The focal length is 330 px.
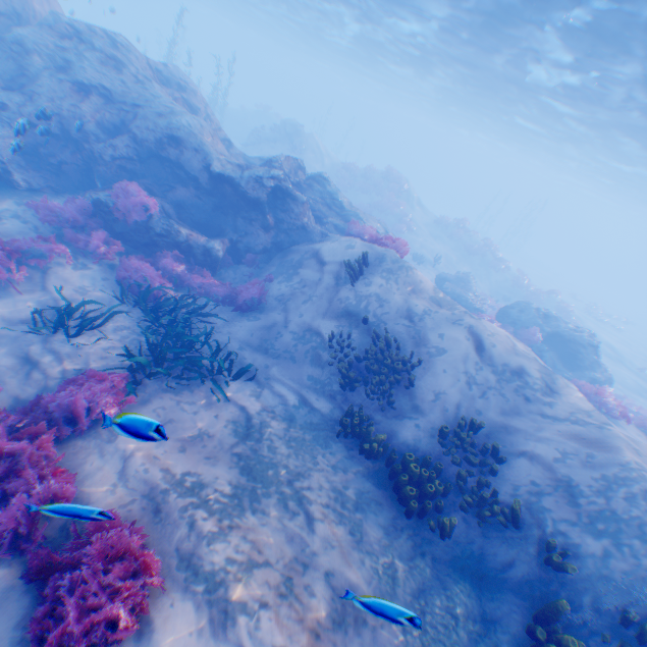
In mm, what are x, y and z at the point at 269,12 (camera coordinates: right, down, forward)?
(-5900, -33886, 35526)

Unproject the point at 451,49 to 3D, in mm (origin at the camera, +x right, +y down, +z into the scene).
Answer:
(8509, -18173, 21590)

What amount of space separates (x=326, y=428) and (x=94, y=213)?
9469 mm

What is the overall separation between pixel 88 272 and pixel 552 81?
25.8 metres

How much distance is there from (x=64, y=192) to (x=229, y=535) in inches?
480

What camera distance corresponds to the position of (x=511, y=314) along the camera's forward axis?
17252 millimetres

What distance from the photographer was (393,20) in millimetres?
21406

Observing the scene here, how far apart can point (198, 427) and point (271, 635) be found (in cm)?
383

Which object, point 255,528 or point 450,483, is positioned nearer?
point 255,528

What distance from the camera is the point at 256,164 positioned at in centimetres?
1696

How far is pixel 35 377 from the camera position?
256 inches

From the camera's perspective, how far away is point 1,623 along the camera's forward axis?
3460 mm

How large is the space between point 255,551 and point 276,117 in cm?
4542

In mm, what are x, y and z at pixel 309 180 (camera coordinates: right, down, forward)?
(-664, -6596, 15078)

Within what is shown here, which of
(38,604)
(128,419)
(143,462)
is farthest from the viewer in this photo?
(143,462)

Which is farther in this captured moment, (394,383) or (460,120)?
(460,120)

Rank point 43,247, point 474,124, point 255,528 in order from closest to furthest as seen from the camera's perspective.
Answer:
point 255,528 < point 43,247 < point 474,124

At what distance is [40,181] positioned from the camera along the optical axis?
10459mm

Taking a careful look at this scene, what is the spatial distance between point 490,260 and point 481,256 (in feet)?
3.25

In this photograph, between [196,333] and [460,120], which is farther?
[460,120]

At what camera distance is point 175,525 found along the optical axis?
15.8 feet

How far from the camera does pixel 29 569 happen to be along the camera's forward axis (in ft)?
12.8

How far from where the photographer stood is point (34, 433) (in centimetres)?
534
